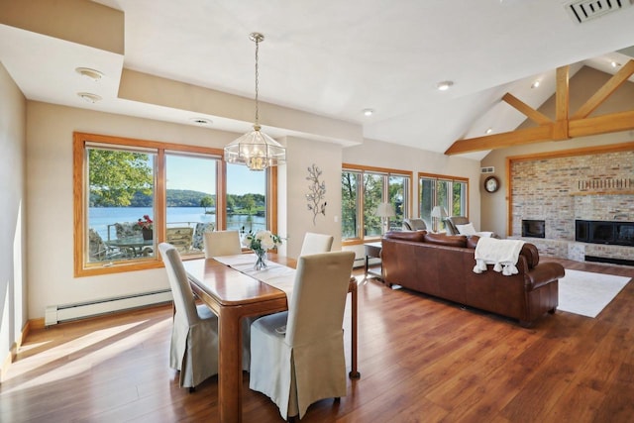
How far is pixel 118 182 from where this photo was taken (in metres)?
3.81

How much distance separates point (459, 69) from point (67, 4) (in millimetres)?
3460

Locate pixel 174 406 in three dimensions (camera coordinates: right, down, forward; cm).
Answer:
(-96, 132, 204)

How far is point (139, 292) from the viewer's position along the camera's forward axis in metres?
3.85

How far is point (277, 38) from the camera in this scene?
104 inches

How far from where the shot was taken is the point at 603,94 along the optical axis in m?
5.90

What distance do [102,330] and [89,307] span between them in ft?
1.61

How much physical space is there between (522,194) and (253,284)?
361 inches

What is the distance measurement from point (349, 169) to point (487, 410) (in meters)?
4.81

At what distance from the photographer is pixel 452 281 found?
3.88m

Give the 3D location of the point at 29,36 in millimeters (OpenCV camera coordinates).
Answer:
(-1945, -1185, 2037)

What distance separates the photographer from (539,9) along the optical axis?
2201mm

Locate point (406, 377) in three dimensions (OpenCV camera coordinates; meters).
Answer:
(0.70, 1.30, 2.35)

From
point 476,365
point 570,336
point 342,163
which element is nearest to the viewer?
point 476,365

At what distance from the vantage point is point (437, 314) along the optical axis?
369cm

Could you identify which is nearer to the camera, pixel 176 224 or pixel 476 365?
pixel 476 365

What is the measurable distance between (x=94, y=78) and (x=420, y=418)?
3.70 meters

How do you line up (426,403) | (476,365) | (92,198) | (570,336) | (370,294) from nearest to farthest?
(426,403), (476,365), (570,336), (92,198), (370,294)

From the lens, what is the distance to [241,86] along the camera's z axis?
3680 millimetres

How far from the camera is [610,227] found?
698cm

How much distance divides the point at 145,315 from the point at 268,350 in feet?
8.03

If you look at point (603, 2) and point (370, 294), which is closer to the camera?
point (603, 2)

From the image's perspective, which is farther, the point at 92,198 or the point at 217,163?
the point at 217,163
